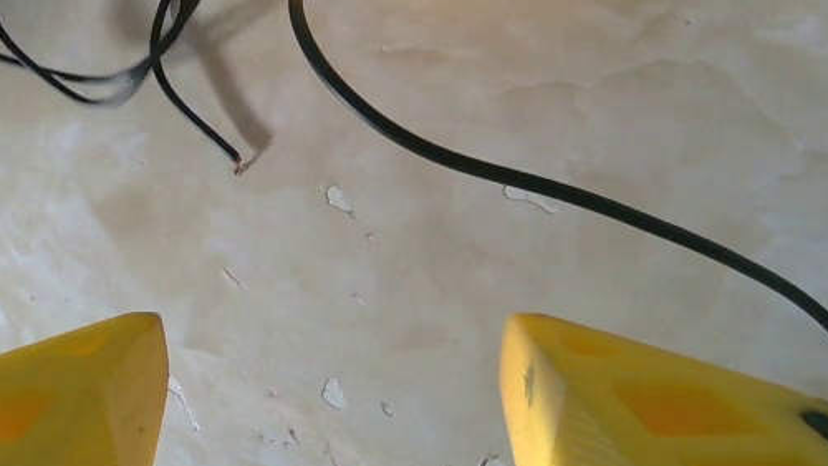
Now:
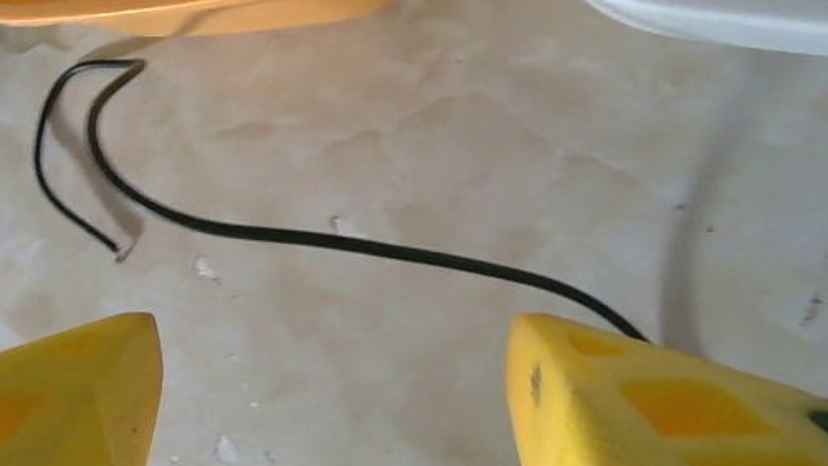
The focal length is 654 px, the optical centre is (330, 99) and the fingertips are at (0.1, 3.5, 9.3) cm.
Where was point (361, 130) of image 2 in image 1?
[554, 79]
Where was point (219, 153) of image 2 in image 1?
[374, 75]
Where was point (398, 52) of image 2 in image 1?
[613, 0]
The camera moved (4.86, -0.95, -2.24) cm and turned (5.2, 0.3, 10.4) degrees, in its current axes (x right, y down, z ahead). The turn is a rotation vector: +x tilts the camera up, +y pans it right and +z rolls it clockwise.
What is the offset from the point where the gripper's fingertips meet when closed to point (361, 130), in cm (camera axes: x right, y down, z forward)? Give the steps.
Same point in image 1: (554, 79)
Lens distortion: small
Without the rotation = (554, 79) rotated by (-5.2, -0.3, -10.4) degrees = (548, 98)
Disparity in x = 548 - 361 = 187 px
Pixels from centre = 548 - 330 = 218 px
Depth = (focal length * move right - pixels from centre * move ahead) / disparity = (654 * 4.86 - 218 * (-2.24)) / 187 = (3178.44 - (-488.32)) / 187 = 3666.76 / 187 = 19.6 cm
Right of the camera = (x - centre x) * depth / focal length = (361 - 330) * 19.6 / 654 = 0.9 cm
Down from the camera = (y - centre y) * depth / focal length = (130 - 99) * 19.6 / 654 = 0.9 cm
From the fingertips = (right, down, depth) - fingertips = (0.9, 0.9, 19.6) - (0.1, 3.5, 9.3) = (0.8, -2.6, 10.3) cm
Between the fingers? no
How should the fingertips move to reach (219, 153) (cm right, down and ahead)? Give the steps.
Same point in image 1: (374, 75)
Lens distortion: small
Without the rotation = (374, 75) rotated by (-5.2, -0.3, -10.4) degrees = (371, 127)
Disparity in x = 371 - 219 = 152 px
Pixels from centre = 371 - 330 = 41 px
Depth = (focal length * move right - pixels from centre * move ahead) / disparity = (654 * 4.86 - 41 * (-2.24)) / 152 = (3178.44 - (-91.84)) / 152 = 3270.28 / 152 = 21.5 cm
Right of the camera = (x - centre x) * depth / focal length = (219 - 330) * 21.5 / 654 = -3.6 cm
Down from the camera = (y - centre y) * depth / focal length = (153 - 99) * 21.5 / 654 = 1.8 cm
From the fingertips = (right, down, depth) - fingertips = (-3.6, 1.8, 21.5) - (0.1, 3.5, 9.3) = (-3.7, -1.7, 12.2) cm
Between the fingers? no
